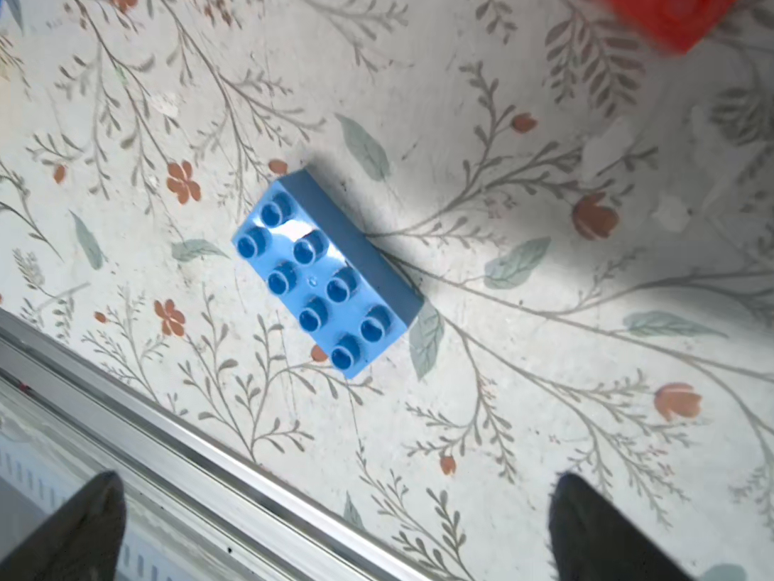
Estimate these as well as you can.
1. Grasp planning: width of the blue brick located at column 351, row 301 in m?
0.035 metres
2. Tell me the actual length of the blue brick located at column 351, row 301. Give it in m.
0.061 metres
3. So how far away from us is the blue brick located at column 351, row 301 in this picture in m?
0.157 metres
